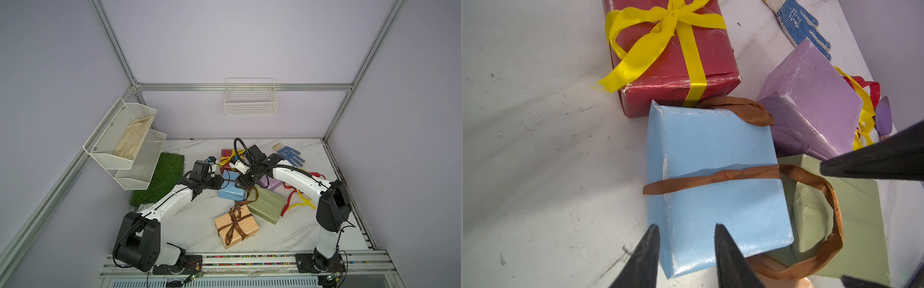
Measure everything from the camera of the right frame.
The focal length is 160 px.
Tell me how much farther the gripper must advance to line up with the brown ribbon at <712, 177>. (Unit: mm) 52 mm
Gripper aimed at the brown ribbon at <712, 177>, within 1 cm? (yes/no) No
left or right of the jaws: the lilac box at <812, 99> Right
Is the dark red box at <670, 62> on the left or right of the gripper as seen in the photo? Left
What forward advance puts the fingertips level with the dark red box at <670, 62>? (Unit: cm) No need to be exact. 12 cm
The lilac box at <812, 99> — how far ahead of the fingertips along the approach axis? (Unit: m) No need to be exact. 0.16 m
